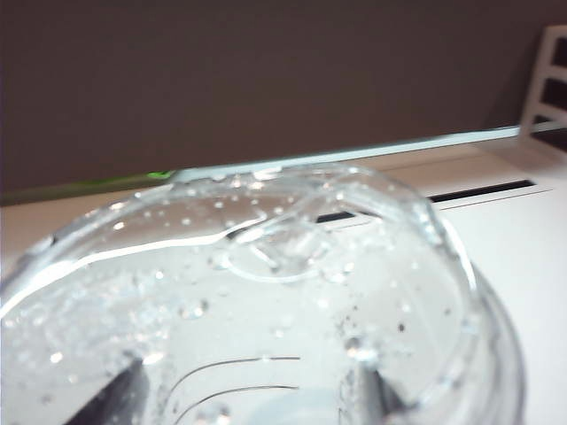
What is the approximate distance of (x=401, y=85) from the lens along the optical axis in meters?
0.51

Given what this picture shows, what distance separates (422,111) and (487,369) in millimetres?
368

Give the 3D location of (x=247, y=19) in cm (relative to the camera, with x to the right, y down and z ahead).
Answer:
(-4.5, -20.2, 42.1)

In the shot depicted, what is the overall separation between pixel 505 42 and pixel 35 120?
55.7 cm

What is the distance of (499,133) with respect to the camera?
602 mm

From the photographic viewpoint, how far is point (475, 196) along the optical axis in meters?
0.46

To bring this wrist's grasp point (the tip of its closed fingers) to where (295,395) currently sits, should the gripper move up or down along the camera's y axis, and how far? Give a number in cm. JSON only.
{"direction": "down", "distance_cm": 7.2}

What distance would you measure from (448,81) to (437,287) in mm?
314

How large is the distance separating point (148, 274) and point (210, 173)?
20.3cm

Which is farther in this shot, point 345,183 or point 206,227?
point 345,183

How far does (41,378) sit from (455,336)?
10.95 inches

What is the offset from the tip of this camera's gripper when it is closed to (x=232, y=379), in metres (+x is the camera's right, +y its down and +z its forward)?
(-0.028, 0.067, 0.161)

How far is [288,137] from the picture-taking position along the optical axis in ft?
1.66

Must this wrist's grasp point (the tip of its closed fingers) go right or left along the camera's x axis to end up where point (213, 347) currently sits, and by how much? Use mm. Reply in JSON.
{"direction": "left", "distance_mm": 44}

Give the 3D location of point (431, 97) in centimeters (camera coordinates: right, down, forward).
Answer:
(18.4, -15.2, 53.0)

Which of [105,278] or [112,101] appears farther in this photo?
[112,101]

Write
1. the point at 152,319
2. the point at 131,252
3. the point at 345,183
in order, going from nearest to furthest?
1. the point at 152,319
2. the point at 131,252
3. the point at 345,183

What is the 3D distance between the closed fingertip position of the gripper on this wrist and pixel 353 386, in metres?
0.18

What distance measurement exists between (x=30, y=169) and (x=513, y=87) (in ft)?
2.00

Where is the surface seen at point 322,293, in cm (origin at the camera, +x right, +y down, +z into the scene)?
(2.5, 6.4, 32.4)

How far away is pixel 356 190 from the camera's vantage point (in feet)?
1.56

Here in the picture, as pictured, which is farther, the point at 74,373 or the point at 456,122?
the point at 456,122

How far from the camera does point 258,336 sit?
0.28 metres

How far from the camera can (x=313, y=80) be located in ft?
1.56

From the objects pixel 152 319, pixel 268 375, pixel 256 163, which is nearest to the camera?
pixel 268 375

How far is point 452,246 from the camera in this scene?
1.235ft

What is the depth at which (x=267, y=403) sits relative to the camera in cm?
24.1
